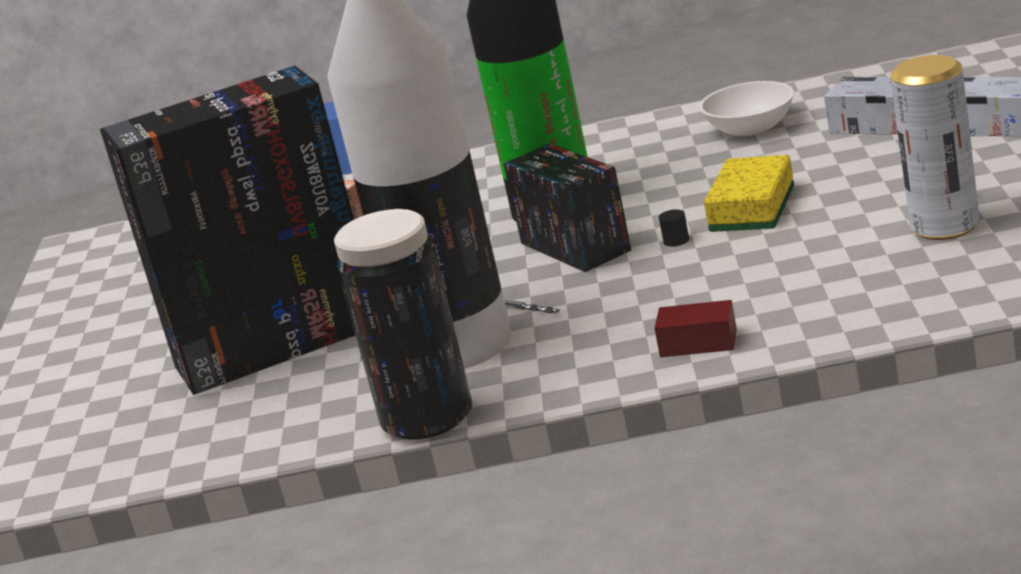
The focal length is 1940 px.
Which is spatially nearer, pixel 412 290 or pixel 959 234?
pixel 412 290

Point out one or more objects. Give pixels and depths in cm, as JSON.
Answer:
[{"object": "bowl", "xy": [747, 107], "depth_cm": 179.4}, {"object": "box", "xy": [238, 224], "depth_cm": 147.5}]

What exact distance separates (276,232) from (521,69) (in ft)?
0.857

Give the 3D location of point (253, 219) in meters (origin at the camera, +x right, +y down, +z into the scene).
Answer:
(-0.196, -0.051, 1.479)

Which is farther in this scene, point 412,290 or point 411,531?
point 411,531

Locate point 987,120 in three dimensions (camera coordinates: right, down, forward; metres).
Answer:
(0.403, -0.140, 1.635)

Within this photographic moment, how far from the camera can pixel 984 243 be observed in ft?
4.797

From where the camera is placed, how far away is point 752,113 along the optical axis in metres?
1.789

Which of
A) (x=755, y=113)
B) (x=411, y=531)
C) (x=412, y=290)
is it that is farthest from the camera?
(x=411, y=531)

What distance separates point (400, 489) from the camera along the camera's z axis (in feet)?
8.921

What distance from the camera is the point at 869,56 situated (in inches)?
153.08

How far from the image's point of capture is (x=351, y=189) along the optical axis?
160.2 centimetres

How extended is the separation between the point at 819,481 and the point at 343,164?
1241 mm

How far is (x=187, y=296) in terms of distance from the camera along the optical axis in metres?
1.478

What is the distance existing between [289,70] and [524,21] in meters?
0.208

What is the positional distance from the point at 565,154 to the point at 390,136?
10.17 inches

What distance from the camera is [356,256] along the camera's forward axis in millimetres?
1308

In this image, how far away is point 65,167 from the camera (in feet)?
13.467
